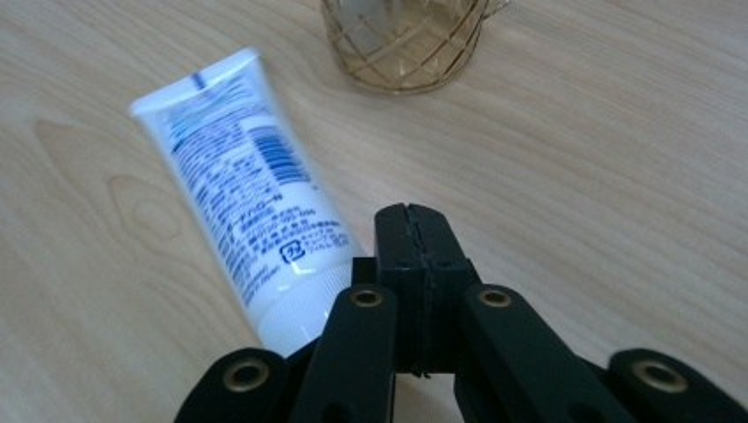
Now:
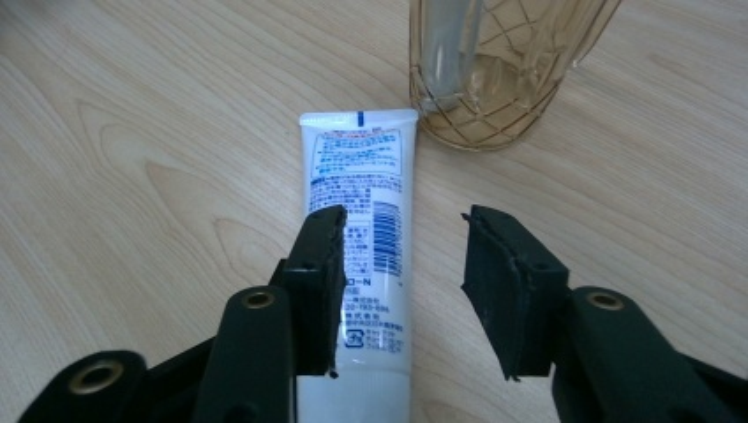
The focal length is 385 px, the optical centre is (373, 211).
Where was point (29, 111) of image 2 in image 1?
out of view
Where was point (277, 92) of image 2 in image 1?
[191, 43]
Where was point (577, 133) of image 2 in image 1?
[516, 70]
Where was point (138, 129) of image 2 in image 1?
[31, 87]
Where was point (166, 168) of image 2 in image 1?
[60, 126]
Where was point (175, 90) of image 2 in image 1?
[77, 46]
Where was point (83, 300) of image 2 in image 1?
out of view
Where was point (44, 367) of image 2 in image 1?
out of view
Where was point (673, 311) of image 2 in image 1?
[619, 251]
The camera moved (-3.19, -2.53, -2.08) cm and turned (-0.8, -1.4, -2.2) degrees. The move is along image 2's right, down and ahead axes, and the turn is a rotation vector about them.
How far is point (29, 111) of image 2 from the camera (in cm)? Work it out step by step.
Match in image 1: out of view, so can't triangulate
Depth by eye ~ 22.8 cm
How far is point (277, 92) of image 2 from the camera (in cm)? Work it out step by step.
Match in image 1: (191, 43)
Lens distortion: small
Corrected for the turn = (191, 43) rotated by (0.8, 1.4, 2.2) degrees = (208, 32)
Shift in x = 208 - 277 = -69 px
Pixels from centre = 208 - 373 = -165 px
Depth = (focal length * move right - pixels from centre * move ahead) / shift = (385 * (-3.19) - (-165) * (-2.08)) / (-69) = (-1228.15 - 343.2) / (-69) = -1571.35 / (-69) = 22.8 cm
